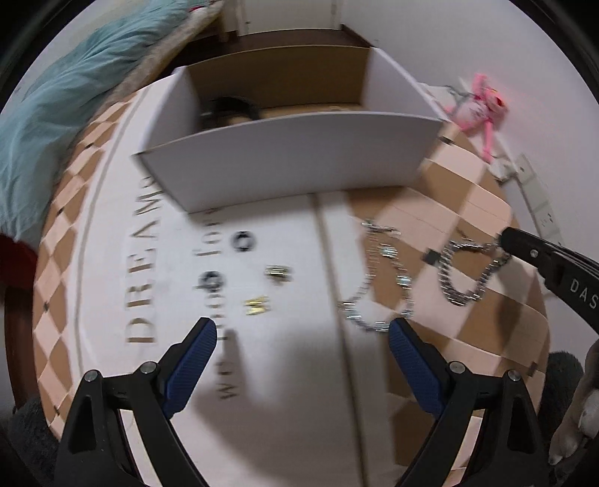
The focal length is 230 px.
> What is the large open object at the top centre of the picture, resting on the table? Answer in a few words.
An open box
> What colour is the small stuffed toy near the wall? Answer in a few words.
Pink
> Depth estimate for the gold earring at (257, 304), please. Answer in centimetres.
13.4 cm.
> whats closer to the camera point (433, 95) or the white box at (292, 157)
The white box at (292, 157).
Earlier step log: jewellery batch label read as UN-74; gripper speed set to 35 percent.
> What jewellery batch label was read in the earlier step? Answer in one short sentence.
The jewellery batch label was UN-74.
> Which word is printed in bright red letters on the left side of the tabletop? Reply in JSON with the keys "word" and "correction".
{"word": "DREAMS", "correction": "The letters are not bright red; they are a dull brownish colour."}
> Is point (313, 107) or is the grey earring at (278, 272) the farther one from the camera?
Point (313, 107).
